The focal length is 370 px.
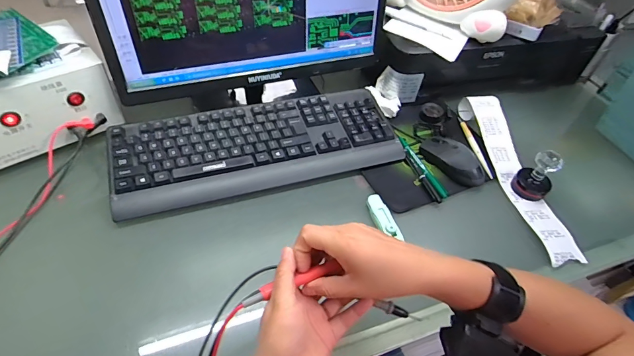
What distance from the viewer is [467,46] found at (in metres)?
0.647

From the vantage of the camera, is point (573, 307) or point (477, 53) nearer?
point (573, 307)

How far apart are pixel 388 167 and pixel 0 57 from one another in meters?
0.544

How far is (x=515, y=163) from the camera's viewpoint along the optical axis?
62.3cm

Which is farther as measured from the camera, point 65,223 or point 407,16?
point 407,16

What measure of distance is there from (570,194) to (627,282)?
0.159 metres

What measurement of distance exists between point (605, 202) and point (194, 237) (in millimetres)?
648

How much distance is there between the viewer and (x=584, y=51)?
0.755 meters

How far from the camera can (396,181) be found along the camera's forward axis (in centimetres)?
59.3

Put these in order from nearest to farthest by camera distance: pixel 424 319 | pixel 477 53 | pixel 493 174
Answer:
pixel 424 319, pixel 493 174, pixel 477 53

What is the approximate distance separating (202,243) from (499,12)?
0.590 m

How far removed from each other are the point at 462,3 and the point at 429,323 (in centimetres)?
52.5

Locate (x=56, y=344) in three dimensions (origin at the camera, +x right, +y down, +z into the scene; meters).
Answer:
(-0.292, 0.187, 0.419)

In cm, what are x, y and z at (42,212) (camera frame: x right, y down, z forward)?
(-35.6, 4.4, 48.5)

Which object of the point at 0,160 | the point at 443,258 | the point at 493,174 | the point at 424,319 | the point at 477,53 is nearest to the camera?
the point at 443,258

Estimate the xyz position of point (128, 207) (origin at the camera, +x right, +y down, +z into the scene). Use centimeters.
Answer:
(-25.1, 3.9, 49.9)

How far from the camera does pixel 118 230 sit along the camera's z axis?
19.35 inches

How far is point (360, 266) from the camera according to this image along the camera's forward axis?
1.103ft

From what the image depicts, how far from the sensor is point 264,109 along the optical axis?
61.7cm

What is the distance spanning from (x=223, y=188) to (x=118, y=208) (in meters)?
0.137

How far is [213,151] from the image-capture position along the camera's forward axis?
55.4cm

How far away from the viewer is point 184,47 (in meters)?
0.874

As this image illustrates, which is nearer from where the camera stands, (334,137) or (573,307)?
(573,307)
